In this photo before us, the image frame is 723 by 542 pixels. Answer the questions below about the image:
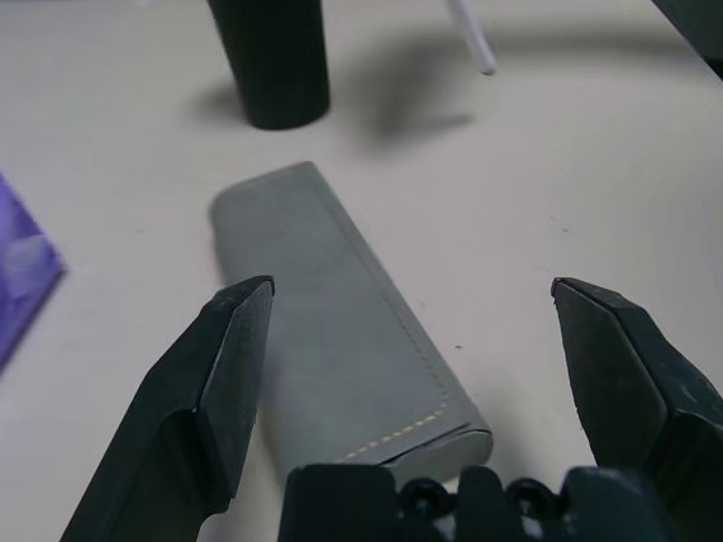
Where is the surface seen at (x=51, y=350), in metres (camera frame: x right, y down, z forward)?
(-0.126, 0.032, 0.206)

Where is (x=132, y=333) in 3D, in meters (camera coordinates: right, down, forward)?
(-0.094, 0.026, 0.208)

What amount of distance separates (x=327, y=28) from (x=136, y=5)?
31.8cm

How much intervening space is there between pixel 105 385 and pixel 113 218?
0.385ft

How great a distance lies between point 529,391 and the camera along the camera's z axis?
0.165 metres

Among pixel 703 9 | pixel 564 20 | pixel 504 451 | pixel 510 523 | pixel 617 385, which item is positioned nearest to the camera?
pixel 510 523

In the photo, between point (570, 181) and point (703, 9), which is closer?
point (570, 181)

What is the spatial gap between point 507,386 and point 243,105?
10.16 inches

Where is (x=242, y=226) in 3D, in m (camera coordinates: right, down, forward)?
(-0.050, -0.019, 0.212)

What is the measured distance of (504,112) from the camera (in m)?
0.317

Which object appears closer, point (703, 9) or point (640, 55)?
point (640, 55)

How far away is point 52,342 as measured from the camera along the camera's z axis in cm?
21.0

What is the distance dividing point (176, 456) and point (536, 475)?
0.108m

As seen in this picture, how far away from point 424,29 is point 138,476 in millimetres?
467

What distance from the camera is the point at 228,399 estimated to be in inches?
3.68

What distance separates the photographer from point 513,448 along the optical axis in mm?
152

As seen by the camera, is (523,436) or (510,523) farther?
(523,436)

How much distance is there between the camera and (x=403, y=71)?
38.4 centimetres

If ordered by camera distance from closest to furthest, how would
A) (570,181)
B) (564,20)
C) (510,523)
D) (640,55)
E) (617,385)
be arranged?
1. (510,523)
2. (617,385)
3. (570,181)
4. (640,55)
5. (564,20)

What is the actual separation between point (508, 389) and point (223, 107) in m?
0.301

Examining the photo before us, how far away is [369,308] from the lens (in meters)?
0.169

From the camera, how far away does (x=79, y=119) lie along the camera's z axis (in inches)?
15.00

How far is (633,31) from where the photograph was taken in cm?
39.5
